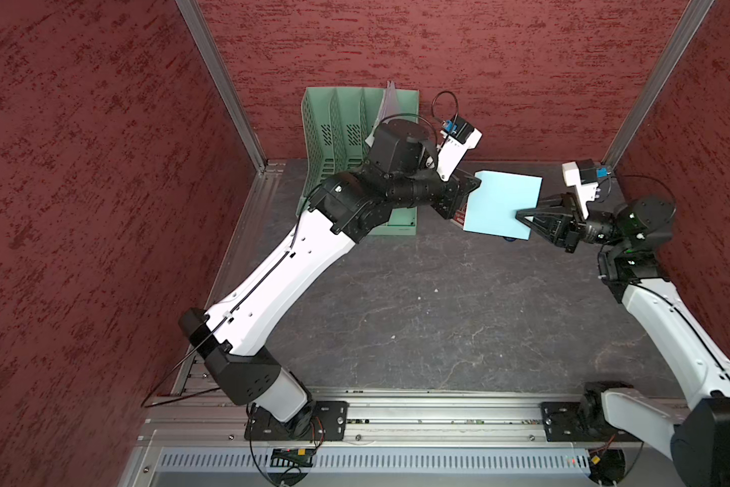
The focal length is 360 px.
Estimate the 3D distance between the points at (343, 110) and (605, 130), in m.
0.831
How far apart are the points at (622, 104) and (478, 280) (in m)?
0.686
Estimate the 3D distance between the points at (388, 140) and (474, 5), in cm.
59.2
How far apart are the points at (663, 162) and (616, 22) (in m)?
0.397
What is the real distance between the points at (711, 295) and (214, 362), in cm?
99.9
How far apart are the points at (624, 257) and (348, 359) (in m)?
0.616
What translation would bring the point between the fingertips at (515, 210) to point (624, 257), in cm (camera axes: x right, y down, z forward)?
15.8, 7.3, -5.6
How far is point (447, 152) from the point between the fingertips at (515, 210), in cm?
18.5
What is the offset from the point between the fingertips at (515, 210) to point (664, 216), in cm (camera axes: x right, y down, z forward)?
19.1, 0.6, -10.4
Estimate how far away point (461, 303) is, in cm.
92.5
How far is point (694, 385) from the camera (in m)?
0.439
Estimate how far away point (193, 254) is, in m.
0.906
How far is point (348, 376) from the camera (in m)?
0.811
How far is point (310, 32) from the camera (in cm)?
92.5
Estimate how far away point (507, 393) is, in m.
0.797
